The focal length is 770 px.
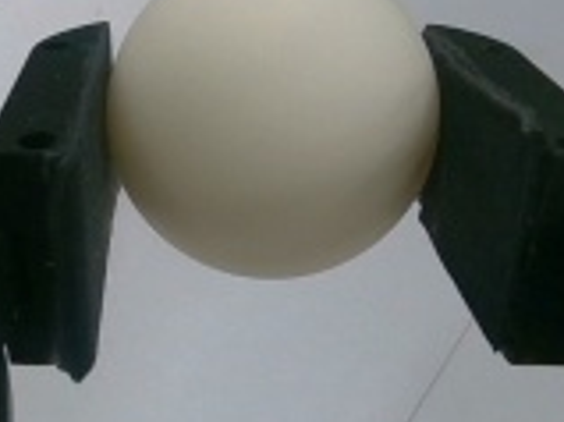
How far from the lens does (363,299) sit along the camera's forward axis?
31.4 centimetres

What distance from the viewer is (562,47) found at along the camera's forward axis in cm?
45.4

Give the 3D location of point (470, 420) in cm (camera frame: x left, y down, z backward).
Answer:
(-6.6, 7.5, -28.8)

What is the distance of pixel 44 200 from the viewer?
0.248ft

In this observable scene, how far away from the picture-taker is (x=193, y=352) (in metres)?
0.29

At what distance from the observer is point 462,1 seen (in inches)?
18.55

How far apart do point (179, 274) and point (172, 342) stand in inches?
1.20

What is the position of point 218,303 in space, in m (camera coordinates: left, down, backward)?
(0.025, 0.035, -0.301)

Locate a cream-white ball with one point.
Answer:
[274,111]

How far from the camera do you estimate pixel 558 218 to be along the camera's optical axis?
3.20 inches

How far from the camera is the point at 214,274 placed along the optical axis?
310 millimetres

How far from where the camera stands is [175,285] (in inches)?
11.93
